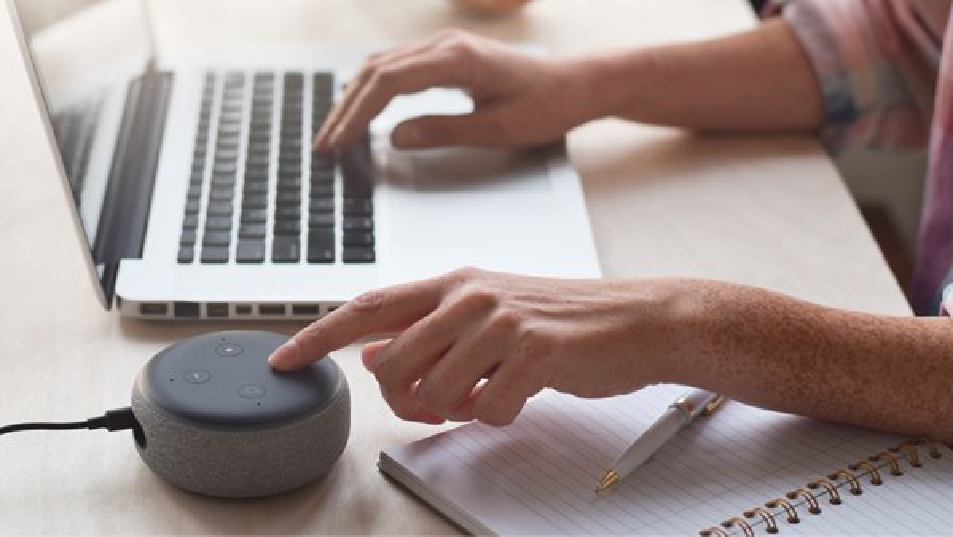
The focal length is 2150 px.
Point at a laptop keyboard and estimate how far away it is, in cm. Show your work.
Position in the image: (274, 177)
Edges: (220, 74), (317, 262)
Span in pixels = sqrt((317 - 220)**2 + (262 - 74)**2) = 212 px
Real span ~ 16.0 cm
Depth = focal length * real span / span in pixels = 2150 * 16.0 / 212 = 162.3 cm
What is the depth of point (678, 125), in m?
1.788
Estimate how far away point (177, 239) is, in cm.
153.4
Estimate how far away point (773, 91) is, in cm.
178.1
